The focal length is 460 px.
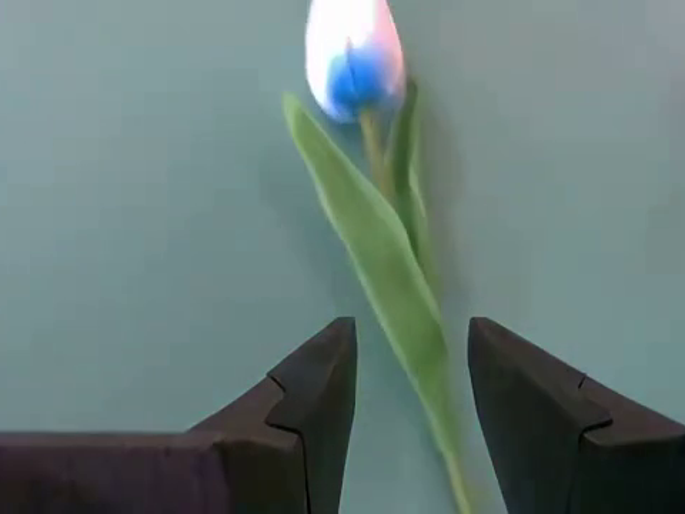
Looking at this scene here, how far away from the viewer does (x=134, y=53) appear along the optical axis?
0.15m

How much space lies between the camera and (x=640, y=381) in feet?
0.55

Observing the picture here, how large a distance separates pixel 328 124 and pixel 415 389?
0.292ft

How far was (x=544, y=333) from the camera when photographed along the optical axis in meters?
0.16

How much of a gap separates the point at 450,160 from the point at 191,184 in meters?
0.09

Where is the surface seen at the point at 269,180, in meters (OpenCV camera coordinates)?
(-0.023, -0.024, 0.147)

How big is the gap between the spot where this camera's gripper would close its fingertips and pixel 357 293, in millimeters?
41

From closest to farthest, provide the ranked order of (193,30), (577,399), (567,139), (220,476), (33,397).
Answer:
(220,476)
(577,399)
(33,397)
(193,30)
(567,139)

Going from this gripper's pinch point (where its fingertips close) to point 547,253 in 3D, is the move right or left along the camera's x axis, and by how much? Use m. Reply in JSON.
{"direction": "right", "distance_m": 0.059}

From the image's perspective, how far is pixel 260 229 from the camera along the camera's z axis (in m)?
0.14

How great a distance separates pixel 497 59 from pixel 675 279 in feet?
0.39

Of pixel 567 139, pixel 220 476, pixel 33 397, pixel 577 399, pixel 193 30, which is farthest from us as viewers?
pixel 567 139

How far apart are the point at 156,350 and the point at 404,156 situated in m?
0.10

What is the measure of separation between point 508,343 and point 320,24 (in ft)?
0.34

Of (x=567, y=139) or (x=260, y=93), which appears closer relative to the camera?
(x=260, y=93)

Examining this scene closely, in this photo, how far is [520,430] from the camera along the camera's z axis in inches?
3.00

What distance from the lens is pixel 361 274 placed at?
0.455ft

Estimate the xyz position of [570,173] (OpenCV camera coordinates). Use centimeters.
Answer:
(9.2, -3.4, 18.1)

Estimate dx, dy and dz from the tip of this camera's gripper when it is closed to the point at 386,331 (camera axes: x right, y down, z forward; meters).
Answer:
(-0.005, 0.003, 0.031)

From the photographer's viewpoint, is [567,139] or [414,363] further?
[567,139]

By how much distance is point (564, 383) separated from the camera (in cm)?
7.0

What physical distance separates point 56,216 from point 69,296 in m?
0.02

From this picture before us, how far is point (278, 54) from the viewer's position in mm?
159

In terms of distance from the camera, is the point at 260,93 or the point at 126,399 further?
the point at 260,93

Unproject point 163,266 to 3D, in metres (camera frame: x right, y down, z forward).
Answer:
(-0.050, 0.003, 0.133)

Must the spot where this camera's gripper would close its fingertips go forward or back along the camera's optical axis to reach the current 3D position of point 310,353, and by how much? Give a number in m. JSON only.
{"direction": "back", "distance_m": 0.025}

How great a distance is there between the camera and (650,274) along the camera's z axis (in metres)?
0.18
